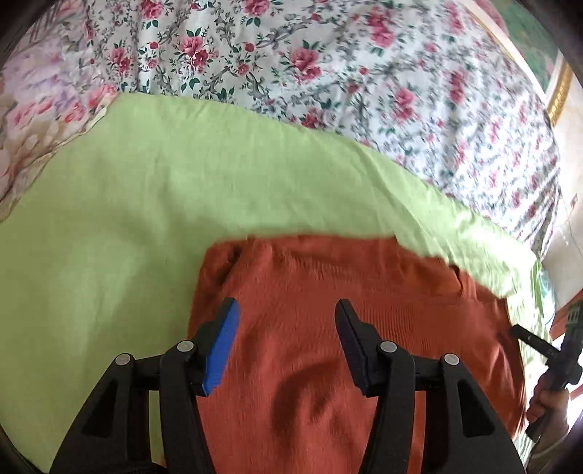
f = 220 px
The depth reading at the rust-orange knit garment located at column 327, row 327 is 6.4 in.
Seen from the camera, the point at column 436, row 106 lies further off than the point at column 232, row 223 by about 1.5 in.
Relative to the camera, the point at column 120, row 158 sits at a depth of 7.0 in.
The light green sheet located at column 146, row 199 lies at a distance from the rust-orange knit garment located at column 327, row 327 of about 7.5 in.
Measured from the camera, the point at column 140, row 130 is 7.8 in away.
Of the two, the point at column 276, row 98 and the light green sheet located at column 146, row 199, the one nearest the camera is the light green sheet located at column 146, row 199.
